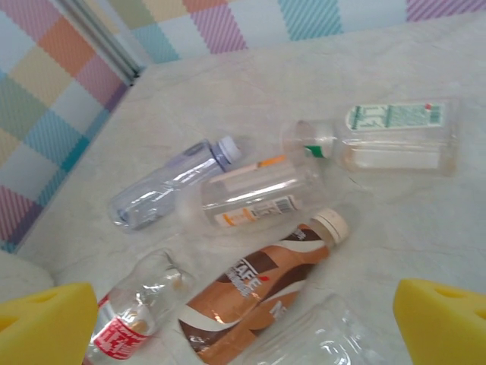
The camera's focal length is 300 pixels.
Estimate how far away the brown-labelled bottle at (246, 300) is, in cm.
24.5
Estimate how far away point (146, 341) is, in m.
0.311
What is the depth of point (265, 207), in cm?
29.0
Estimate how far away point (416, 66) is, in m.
0.351
